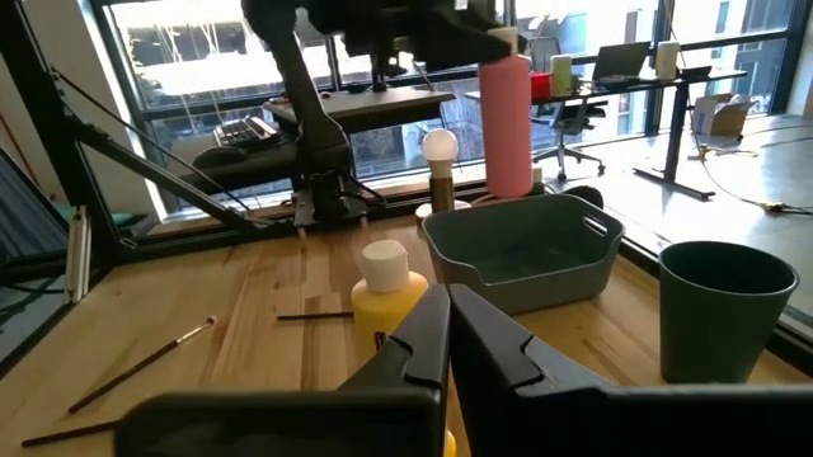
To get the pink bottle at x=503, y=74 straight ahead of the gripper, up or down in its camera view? up
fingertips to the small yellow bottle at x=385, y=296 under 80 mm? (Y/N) N.
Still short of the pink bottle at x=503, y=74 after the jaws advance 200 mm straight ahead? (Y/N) Y.
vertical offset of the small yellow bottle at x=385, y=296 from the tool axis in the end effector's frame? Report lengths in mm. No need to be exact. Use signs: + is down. +69
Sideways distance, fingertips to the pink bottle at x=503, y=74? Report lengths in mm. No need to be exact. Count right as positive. +71
